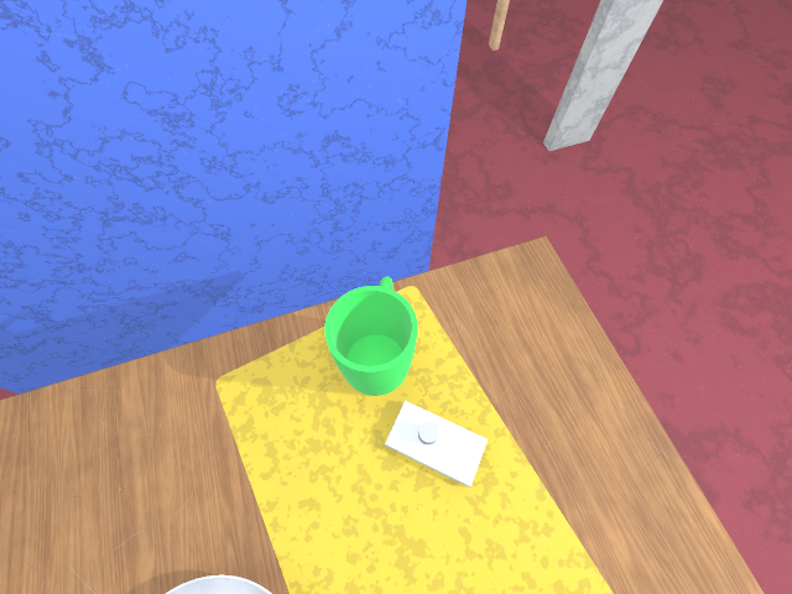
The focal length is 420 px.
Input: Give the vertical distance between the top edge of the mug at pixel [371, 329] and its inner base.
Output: 9.7 centimetres
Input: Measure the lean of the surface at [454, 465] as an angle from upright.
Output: 90°
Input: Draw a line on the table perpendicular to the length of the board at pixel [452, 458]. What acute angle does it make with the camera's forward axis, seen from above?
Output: 25°
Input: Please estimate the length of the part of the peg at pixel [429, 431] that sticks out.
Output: 1.7 centimetres
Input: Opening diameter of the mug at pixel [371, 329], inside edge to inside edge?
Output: 7.1 centimetres
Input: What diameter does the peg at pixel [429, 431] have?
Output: 1.9 centimetres
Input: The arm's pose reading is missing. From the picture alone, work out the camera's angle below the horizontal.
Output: 63°
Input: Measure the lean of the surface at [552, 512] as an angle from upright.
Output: 90°
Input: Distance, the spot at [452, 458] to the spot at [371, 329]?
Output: 15.4 centimetres
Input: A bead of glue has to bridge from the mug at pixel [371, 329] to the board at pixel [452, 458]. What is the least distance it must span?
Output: 1.6 centimetres
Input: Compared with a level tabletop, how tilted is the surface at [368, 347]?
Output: 0°
